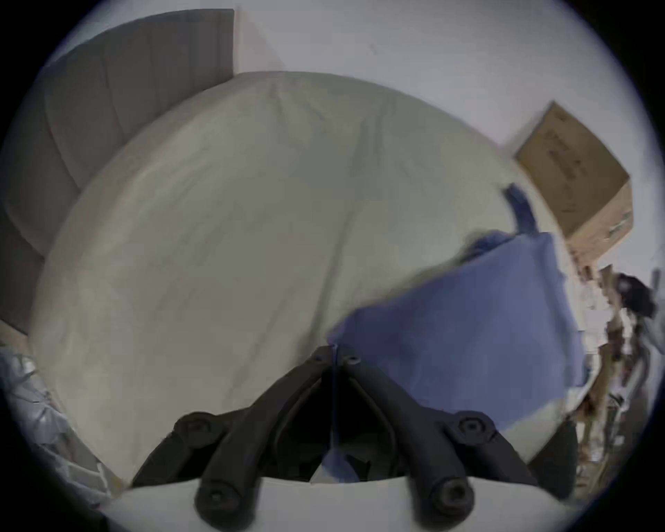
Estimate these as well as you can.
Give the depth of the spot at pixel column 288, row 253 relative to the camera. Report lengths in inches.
6.3 inches
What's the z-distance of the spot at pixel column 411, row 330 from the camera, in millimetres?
151 millimetres
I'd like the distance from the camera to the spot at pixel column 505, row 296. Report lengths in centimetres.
18.5 centimetres
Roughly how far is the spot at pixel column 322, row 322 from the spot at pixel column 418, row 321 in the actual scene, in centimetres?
8.3 centimetres
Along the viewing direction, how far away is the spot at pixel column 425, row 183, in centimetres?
25.1 centimetres
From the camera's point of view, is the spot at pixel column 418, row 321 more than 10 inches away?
no
